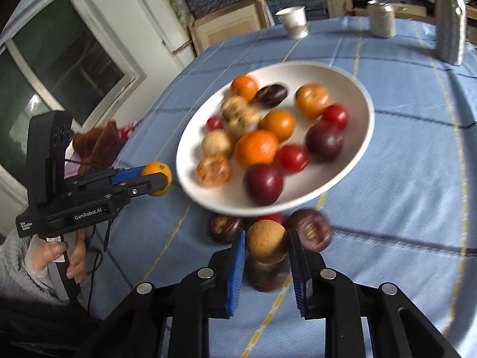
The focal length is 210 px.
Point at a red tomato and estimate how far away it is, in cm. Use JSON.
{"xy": [335, 113], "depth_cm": 20.8}
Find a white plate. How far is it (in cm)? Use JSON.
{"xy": [228, 198], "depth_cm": 22.2}
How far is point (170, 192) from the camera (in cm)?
28.6
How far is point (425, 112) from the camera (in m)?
0.20
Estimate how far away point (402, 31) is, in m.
0.34
